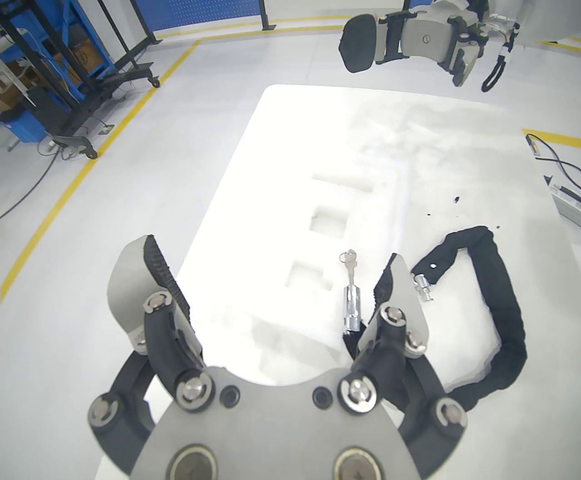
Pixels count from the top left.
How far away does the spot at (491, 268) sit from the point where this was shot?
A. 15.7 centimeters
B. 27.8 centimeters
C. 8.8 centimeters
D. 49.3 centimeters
B

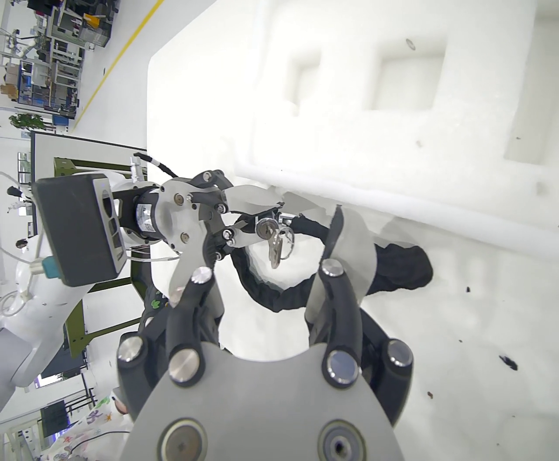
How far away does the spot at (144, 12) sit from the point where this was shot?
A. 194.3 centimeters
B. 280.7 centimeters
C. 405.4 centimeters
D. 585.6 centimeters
A

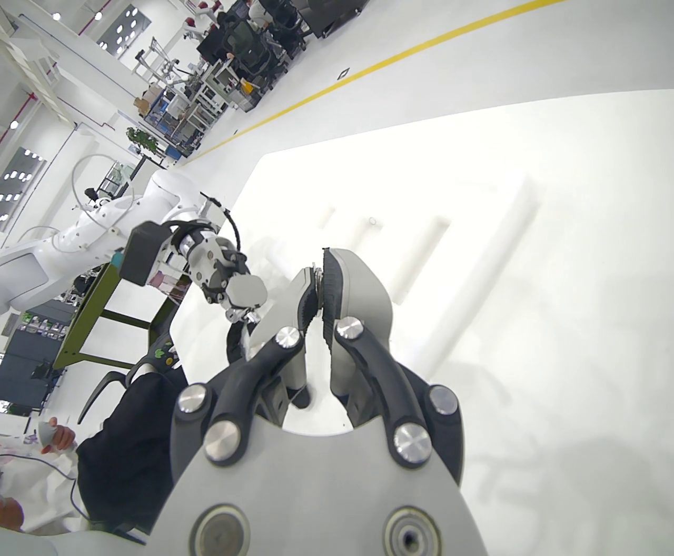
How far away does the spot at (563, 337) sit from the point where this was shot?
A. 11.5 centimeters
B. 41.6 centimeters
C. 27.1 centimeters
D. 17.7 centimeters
D

